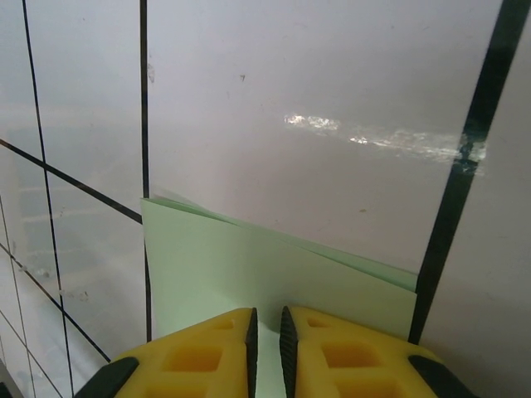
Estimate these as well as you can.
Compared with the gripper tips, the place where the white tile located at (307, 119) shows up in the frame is higher.
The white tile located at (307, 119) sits 2.2 inches from the gripper's fingertips.
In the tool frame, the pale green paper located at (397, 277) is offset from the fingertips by 1.0 inches to the right, 1.0 inches up and 0.5 inches back.
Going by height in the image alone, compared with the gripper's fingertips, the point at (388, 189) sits higher.
